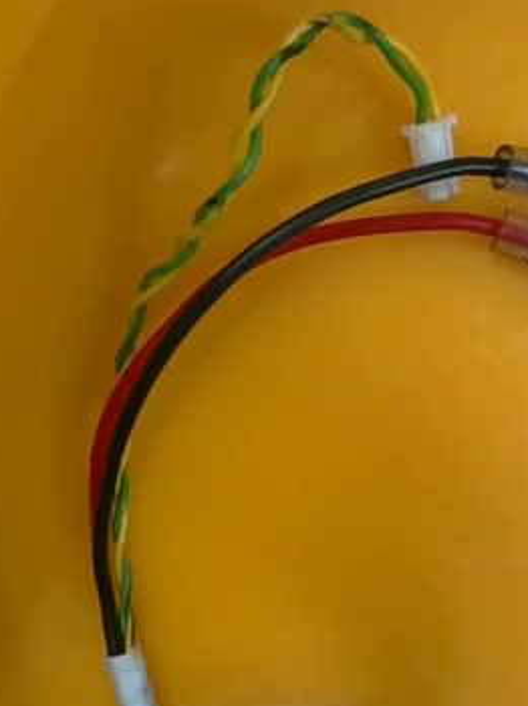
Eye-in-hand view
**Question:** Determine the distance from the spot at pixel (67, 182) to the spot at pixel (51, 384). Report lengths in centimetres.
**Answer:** about 2.3 centimetres

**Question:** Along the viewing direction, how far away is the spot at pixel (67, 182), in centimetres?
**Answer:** about 9.1 centimetres

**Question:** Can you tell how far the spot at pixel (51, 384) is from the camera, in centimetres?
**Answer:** about 9.4 centimetres

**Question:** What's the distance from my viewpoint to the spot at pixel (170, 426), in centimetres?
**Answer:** about 9.6 centimetres

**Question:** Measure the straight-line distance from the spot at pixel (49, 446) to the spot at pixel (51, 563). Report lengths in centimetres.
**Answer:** about 1.5 centimetres

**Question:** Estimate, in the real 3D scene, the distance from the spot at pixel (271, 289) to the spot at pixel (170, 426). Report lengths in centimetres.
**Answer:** about 2.0 centimetres

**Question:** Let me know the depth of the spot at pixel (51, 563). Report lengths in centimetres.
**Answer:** about 9.8 centimetres

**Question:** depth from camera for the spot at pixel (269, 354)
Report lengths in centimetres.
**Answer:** about 9.5 centimetres

